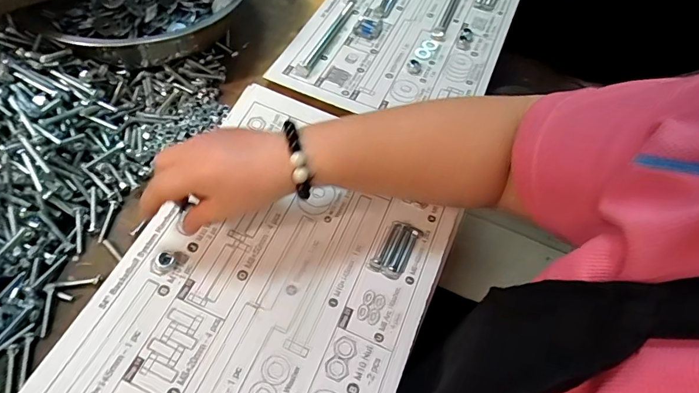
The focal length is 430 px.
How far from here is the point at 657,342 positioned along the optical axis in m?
0.18

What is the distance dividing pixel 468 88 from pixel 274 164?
316 millimetres

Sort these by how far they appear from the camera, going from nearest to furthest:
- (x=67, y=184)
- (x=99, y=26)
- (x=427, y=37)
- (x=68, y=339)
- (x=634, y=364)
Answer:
(x=634, y=364) < (x=68, y=339) < (x=67, y=184) < (x=99, y=26) < (x=427, y=37)

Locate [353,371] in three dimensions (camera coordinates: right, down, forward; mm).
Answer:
(3, 131, 322)

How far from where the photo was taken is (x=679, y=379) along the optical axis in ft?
0.55

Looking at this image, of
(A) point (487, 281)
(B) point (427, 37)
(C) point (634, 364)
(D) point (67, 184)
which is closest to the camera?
(C) point (634, 364)

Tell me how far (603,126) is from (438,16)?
0.39m

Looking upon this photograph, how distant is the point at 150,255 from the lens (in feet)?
1.14

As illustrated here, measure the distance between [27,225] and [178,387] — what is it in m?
0.20

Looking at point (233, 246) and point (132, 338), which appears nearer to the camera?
point (132, 338)

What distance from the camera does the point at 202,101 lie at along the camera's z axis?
0.47m

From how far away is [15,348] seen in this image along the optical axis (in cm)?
32.7

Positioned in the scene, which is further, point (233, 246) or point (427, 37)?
point (427, 37)

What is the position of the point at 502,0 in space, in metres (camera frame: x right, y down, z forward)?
(0.219, -0.282, 0.627)

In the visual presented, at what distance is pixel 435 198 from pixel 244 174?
0.15 m

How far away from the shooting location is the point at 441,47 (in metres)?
0.56

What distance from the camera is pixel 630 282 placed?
7.79 inches

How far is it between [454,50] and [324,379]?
42.7 centimetres

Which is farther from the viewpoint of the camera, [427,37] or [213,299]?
[427,37]

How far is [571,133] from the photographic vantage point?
0.27 metres

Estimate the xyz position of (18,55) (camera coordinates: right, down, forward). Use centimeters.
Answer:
(-30.5, -12.9, 37.8)

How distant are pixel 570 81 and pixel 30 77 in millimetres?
1049

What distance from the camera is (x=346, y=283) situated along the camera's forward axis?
355 mm
